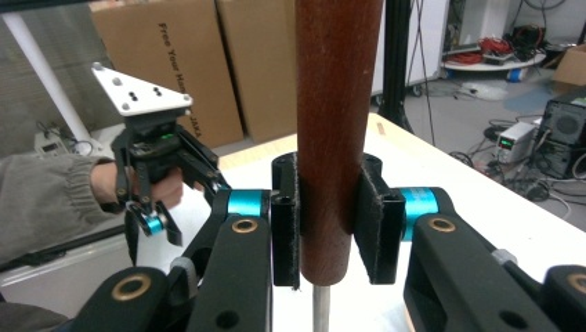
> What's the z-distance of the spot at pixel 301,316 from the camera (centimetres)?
The spot at pixel 301,316 sits about 34.5 cm away.
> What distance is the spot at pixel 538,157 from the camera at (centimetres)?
That's 146.6 cm.
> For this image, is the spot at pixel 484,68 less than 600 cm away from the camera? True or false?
True
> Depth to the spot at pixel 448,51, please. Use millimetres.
It's 2660 mm away.
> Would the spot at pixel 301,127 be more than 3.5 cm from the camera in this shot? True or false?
True
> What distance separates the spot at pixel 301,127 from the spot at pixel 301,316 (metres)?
It's about 0.320 m.
